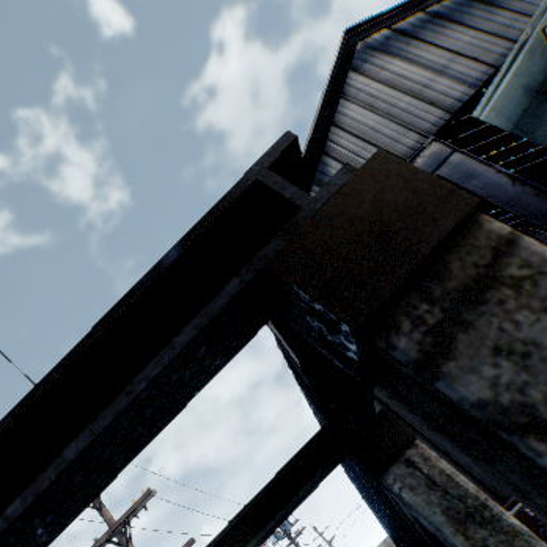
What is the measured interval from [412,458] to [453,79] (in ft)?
71.3

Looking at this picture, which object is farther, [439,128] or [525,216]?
[439,128]

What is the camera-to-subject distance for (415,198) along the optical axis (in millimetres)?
1024

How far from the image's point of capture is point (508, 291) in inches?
36.1

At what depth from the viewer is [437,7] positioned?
2404 centimetres

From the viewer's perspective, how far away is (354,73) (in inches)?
919

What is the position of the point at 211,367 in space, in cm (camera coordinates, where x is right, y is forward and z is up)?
(-14, 110, -21)

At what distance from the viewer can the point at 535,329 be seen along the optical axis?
88 centimetres

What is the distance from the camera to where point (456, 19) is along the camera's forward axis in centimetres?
2348

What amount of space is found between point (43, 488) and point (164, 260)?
53 centimetres

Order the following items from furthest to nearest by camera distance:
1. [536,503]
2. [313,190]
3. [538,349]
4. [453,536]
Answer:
[313,190]
[453,536]
[536,503]
[538,349]

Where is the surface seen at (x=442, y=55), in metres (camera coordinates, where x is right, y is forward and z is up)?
(6.33, 22.74, 8.36)

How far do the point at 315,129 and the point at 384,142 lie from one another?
282 cm

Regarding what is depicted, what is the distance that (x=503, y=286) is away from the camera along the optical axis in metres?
0.92

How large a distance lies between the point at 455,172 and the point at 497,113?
61.0 feet

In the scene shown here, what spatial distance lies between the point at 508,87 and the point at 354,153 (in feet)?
64.4

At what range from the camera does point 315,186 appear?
68.8 feet

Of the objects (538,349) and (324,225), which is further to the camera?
(324,225)

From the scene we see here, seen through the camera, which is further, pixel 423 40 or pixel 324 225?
pixel 423 40

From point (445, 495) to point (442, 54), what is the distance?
75.2ft

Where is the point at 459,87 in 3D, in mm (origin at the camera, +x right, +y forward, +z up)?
(6752, 21798, 6835)

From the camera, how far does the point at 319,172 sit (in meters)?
21.2

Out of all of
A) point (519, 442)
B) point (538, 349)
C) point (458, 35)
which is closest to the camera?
point (519, 442)
